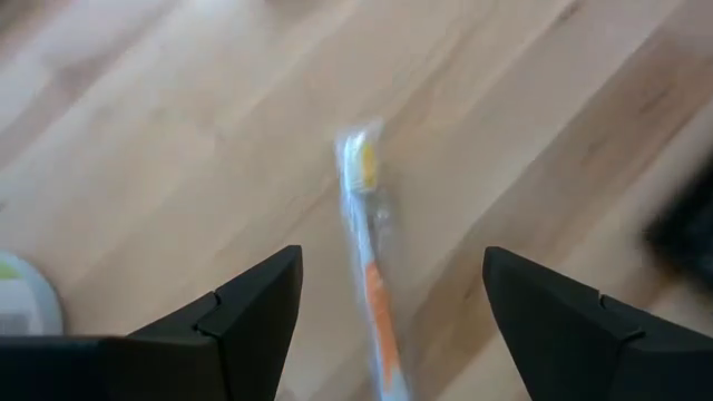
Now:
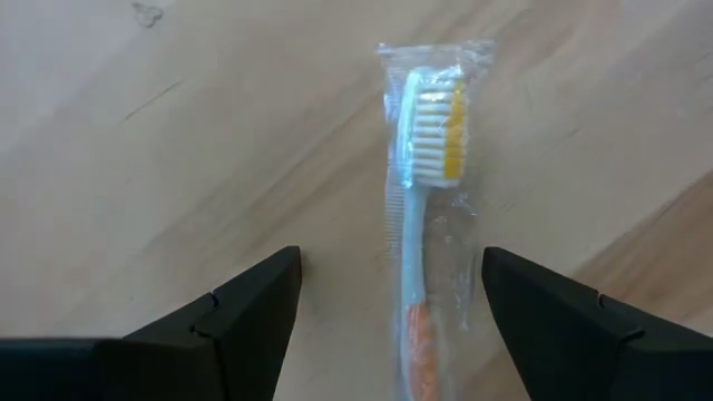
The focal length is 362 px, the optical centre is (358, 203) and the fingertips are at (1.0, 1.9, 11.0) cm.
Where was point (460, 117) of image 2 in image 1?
[369, 152]
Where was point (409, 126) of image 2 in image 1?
[347, 169]
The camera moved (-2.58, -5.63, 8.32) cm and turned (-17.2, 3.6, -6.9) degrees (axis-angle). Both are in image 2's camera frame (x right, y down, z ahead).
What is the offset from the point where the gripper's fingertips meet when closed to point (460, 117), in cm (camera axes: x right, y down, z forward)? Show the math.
In image 1: (369, 152)
Lens distortion: small
Corrected for the turn = (369, 152) rotated by (17.2, -3.6, 6.9) degrees = (360, 33)
Shift in x = 360 − 460 = -100 px
Pixels from centre = 360 − 358 = 2 px
Depth = (focal length × move right − pixels from centre × move ahead) / shift = (362 × (-2.58) − 2 × 8.32) / (-100) = (-933.96 − 16.64) / (-100) = -950.6 / (-100) = 9.5 cm
Right of the camera = (x − centre x) × depth / focal length = (460 − 358) × 9.5 / 362 = 2.7 cm
Down from the camera = (y − centre y) × depth / focal length = (117 − 203) × 9.5 / 362 = -2.3 cm
From the fingertips = (right, down, depth) − fingertips = (2.7, -2.3, 9.5) − (1.0, 1.9, 11.0) = (1.7, -4.2, -1.5) cm
Would the fingertips close on that exact spot? no
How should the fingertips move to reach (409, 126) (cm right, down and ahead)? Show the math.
In image 1: (347, 169)
Lens distortion: small
Corrected for the turn = (347, 169) rotated by (17.2, -3.6, 6.9) degrees = (334, 50)
Shift in y = 50 − 126 = -76 px
Pixels from centre = 50 − 203 = -153 px
Depth = (focal length × move down − pixels from centre × move ahead) / shift = (362 × (-5.63) − (-153) × 8.32) / (-76) = (-2038.06 − (-1272.96)) / (-76) = -765.1 / (-76) = 10.1 cm
Right of the camera = (x − centre x) × depth / focal length = (409 − 358) × 10.1 / 362 = 1.4 cm
Down from the camera = (y − centre y) × depth / focal length = (126 − 203) × 10.1 / 362 = -2.1 cm
From the fingertips = (right, down, depth) − fingertips = (1.4, -2.1, 10.1) − (1.0, 1.9, 11.0) = (0.4, -4.0, -0.9) cm
Would the fingertips close on that exact spot? no
